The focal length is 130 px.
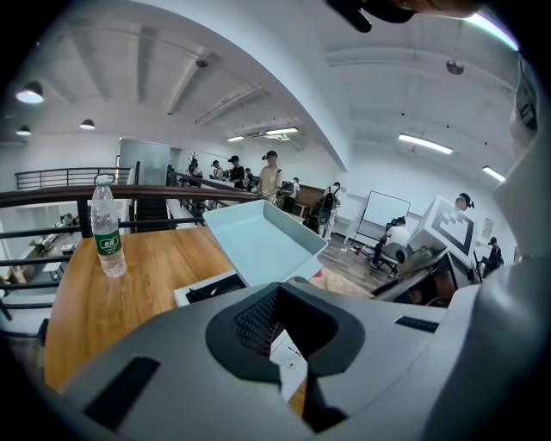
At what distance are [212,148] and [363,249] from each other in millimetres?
7113

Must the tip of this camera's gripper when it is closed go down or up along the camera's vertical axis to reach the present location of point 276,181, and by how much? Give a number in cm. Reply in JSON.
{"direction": "up", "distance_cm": 69.2}

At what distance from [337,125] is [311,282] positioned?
3065 mm

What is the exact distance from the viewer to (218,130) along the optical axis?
5161mm

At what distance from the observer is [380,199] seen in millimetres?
3109

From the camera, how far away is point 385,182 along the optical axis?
3.029 m

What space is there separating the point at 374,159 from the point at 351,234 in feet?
7.914

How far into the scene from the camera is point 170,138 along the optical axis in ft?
12.866

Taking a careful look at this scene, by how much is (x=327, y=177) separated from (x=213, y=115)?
4660 mm

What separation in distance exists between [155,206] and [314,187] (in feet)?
18.708

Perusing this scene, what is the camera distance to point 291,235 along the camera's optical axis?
28.1 cm

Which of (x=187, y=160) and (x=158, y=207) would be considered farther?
(x=187, y=160)

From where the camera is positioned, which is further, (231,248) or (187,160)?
(187,160)

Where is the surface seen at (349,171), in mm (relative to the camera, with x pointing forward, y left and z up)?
(3605, -2295, 1488)

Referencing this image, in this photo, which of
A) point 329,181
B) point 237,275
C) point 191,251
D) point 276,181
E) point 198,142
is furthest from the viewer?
point 198,142

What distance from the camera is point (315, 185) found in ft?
14.424

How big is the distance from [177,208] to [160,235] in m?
3.233

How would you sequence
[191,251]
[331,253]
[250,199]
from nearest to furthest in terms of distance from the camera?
[191,251], [250,199], [331,253]

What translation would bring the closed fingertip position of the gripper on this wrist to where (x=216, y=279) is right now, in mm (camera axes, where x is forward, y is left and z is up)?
(223, 178, -118)

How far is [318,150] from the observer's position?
13.918 ft

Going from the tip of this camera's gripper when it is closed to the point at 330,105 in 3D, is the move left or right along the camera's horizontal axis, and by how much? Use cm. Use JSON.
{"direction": "right", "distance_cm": 92.4}

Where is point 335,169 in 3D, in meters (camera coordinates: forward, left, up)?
(3.967, -1.973, 1.682)

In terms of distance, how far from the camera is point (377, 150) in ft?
9.962

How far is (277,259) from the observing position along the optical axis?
22.8 cm

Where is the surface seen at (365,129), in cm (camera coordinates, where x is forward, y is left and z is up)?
(276.5, -247.8, 250.2)

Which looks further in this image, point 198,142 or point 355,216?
point 198,142

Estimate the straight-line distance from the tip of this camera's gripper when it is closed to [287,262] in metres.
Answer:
0.119
